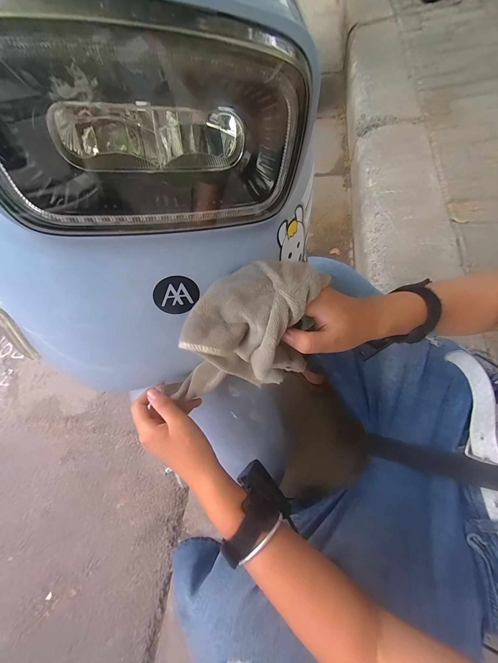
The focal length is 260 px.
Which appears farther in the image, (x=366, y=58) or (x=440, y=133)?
(x=366, y=58)

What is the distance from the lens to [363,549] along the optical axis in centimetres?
31.8

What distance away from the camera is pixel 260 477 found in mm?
319

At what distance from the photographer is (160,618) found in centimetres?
65.3

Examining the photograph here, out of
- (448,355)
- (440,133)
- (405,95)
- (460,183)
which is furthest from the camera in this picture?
(405,95)

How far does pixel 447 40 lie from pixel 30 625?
8.280 ft

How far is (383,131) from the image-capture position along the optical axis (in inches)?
39.53

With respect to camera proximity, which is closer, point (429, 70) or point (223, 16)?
point (223, 16)

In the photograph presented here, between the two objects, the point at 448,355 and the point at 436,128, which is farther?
the point at 436,128

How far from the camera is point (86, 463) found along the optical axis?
2.651 ft

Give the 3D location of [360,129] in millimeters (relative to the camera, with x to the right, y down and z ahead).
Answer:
(458, -835, 1065)

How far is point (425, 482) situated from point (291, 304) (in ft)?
1.136

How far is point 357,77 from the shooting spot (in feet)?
3.773

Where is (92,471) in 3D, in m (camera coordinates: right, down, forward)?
(-0.480, 0.431, 0.795)

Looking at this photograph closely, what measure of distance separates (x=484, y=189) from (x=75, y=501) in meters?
1.568

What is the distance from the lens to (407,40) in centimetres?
120.9

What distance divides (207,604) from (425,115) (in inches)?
59.87

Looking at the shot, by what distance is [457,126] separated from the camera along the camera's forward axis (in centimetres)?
94.7

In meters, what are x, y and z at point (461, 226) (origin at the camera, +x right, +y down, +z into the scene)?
(0.639, -0.316, 0.776)

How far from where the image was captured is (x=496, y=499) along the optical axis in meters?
0.317

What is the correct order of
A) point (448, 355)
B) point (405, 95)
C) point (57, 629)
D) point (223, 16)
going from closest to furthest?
point (223, 16), point (448, 355), point (57, 629), point (405, 95)

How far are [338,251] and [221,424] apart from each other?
34.64 inches

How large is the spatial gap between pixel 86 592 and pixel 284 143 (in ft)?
3.494
